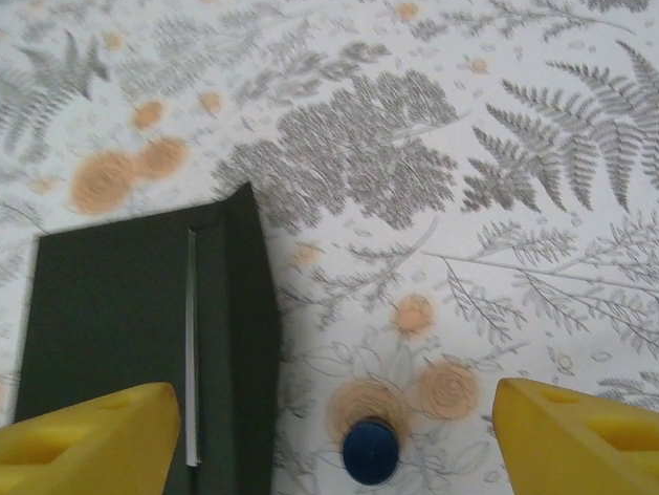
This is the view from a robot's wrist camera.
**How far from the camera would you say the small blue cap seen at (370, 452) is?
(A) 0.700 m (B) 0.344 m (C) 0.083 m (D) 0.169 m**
D

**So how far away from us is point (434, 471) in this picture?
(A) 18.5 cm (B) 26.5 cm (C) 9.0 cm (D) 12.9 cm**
A

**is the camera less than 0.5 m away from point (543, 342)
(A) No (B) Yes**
B

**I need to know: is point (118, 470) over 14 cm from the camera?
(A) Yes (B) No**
B

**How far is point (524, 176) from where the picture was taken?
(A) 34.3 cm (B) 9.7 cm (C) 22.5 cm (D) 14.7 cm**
C

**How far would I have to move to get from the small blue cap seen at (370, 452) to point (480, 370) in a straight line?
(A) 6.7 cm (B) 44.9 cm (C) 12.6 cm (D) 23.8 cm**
A

